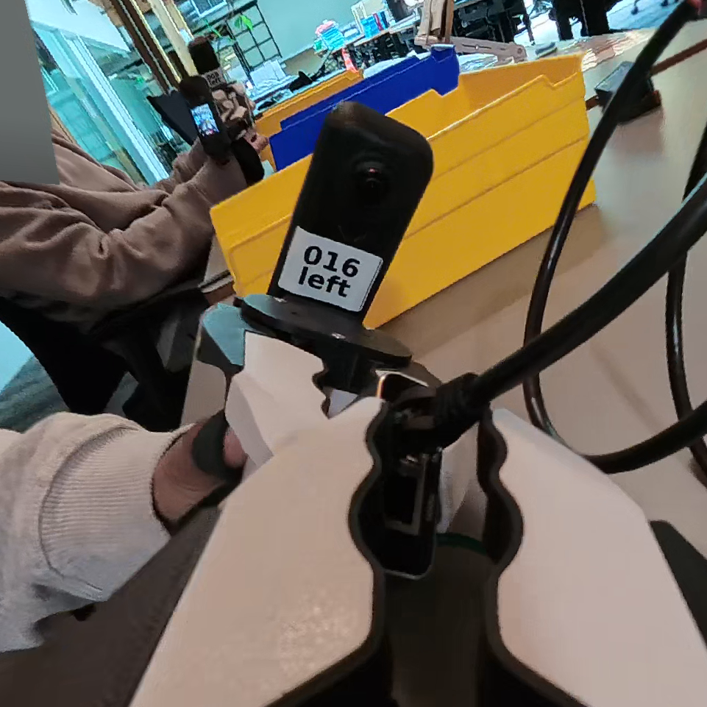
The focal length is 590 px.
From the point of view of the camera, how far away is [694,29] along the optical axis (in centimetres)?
80.3

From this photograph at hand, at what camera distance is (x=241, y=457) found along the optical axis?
19.4 centimetres

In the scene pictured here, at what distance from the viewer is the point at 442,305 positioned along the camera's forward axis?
445 millimetres

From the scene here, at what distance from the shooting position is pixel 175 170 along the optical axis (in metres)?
1.212

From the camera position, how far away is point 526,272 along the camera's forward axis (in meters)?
0.426

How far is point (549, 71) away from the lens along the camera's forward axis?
47.1 centimetres

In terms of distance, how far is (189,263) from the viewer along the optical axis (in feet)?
3.614

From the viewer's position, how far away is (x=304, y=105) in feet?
4.331
